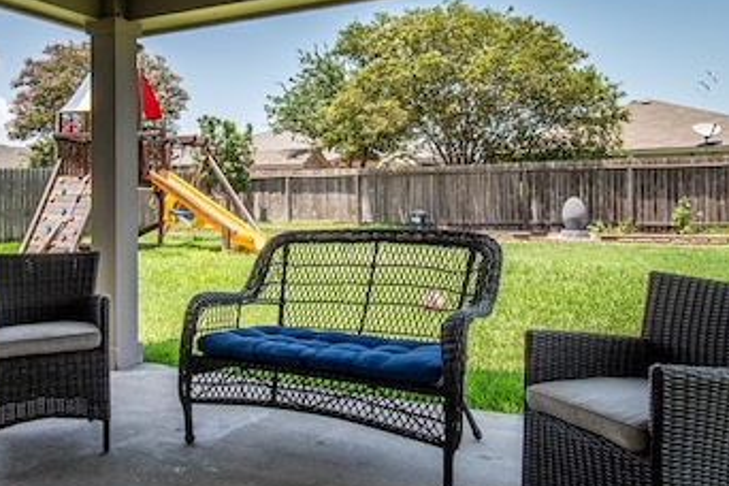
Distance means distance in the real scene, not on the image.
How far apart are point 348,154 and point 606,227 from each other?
20.1ft

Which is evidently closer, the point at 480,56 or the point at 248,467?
the point at 248,467

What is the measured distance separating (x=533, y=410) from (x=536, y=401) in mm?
37

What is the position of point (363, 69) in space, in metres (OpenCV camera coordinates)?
(-0.05, -3.24, 12.91)

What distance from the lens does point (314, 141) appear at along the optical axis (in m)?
15.5

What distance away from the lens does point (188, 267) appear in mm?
8125

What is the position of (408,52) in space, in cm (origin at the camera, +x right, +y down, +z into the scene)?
(77, -350, 1276)

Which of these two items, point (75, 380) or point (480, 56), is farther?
point (480, 56)

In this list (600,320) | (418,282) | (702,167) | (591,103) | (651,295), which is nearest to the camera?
(651,295)

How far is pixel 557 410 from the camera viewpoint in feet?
7.29

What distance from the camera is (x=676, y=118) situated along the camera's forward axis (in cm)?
1236

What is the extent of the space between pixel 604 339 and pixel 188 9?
2943 millimetres

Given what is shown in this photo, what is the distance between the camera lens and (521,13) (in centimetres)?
1241

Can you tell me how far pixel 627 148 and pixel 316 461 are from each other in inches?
398

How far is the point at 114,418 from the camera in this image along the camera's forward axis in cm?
348

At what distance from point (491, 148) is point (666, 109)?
10.4 feet

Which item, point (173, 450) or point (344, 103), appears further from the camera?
point (344, 103)

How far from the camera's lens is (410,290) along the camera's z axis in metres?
3.70

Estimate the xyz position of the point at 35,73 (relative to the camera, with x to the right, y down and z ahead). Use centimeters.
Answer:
(-751, -385, 1500)

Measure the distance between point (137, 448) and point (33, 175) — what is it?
22.1ft

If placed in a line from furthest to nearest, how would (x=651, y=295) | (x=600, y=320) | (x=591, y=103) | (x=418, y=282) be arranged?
(x=591, y=103), (x=600, y=320), (x=418, y=282), (x=651, y=295)

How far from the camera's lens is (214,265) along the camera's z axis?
8.19 meters

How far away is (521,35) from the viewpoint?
40.4 feet
